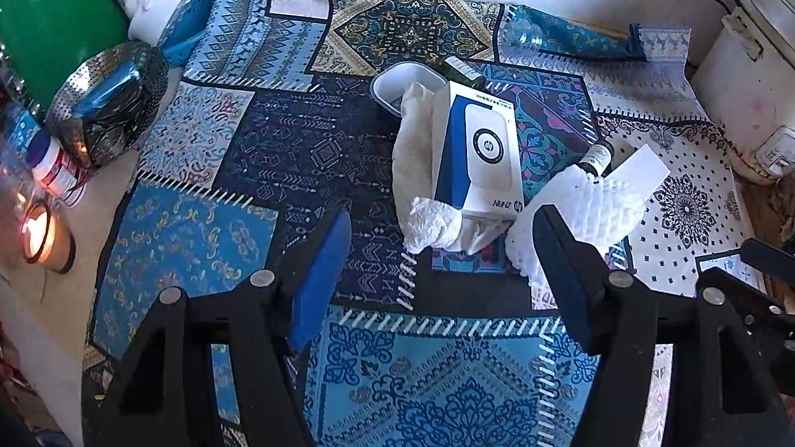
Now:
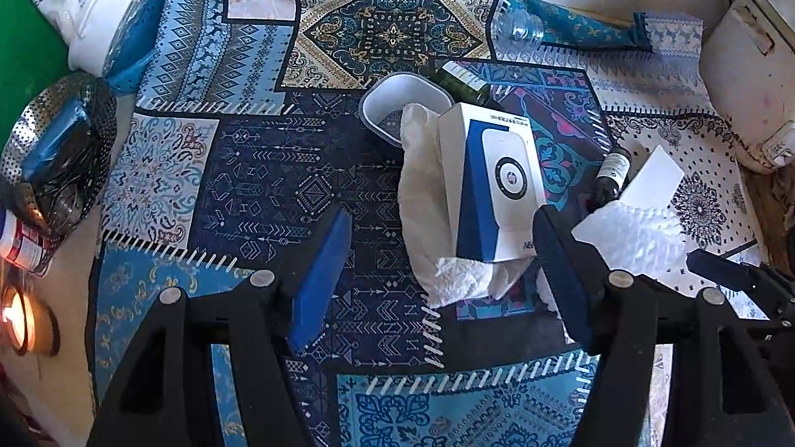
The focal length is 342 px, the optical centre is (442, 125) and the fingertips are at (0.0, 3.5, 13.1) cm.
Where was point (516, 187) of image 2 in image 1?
[492, 154]
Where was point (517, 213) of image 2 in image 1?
[491, 176]
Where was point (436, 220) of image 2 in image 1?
[422, 177]
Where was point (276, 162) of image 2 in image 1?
[298, 127]
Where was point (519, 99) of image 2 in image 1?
[515, 95]
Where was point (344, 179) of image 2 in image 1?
[352, 144]
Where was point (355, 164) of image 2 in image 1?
[364, 134]
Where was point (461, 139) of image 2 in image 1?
[446, 110]
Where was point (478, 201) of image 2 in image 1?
[455, 160]
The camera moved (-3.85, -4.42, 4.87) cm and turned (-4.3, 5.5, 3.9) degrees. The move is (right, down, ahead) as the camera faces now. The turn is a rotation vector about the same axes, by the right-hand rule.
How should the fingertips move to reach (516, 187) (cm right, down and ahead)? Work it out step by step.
In image 1: (492, 154)
Lens distortion: small
Without the rotation = (492, 154) rotated by (4.3, -5.5, -3.9) degrees = (460, 126)
Parallax in y = 126 - 187 = -61 px
Pixels from centre = 126 - 125 = 1 px
Depth = (focal length · move down - pixels from centre · move ahead) / parallax = (342 · (-4.42) - 1 · 4.87) / (-61) = (-1511.64 - 4.87) / (-61) = -1516.51 / (-61) = 24.9 cm
Right of the camera ≈ 5.6 cm
Down from the camera ≈ 4.6 cm
From the fingertips = (right, down, depth) - fingertips = (5.6, 4.6, 24.9) - (0.0, 3.5, 13.1) = (5.6, 1.1, 11.8) cm
If I closed now, would that point be between the fingertips? no
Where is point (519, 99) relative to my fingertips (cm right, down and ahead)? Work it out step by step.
In image 1: (515, 95)
Lens distortion: small
Without the rotation = (515, 95) rotated by (4.3, -5.5, -3.9) degrees = (479, 66)
Parallax in x = 479 - 519 = -40 px
Pixels from centre = 479 - 442 = 37 px
Depth = (focal length · move right - pixels from centre · move ahead) / parallax = (342 · (-3.85) - 37 · 4.87) / (-40) = (-1316.7 - 180.19) / (-40) = -1496.89 / (-40) = 37.4 cm
Right of the camera ≈ 8.7 cm
Down from the camera ≈ -2.9 cm
From the fingertips = (right, down, depth) - fingertips = (8.7, -2.9, 37.4) - (0.0, 3.5, 13.1) = (8.7, -6.4, 24.3) cm
If I closed now, would that point be between the fingertips? no
